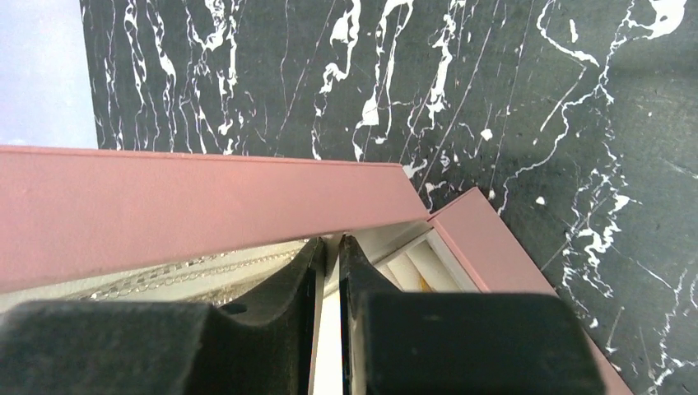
Relative to the TCP, is the lid at (189, 206) off to the right? Yes or no?
=> No.
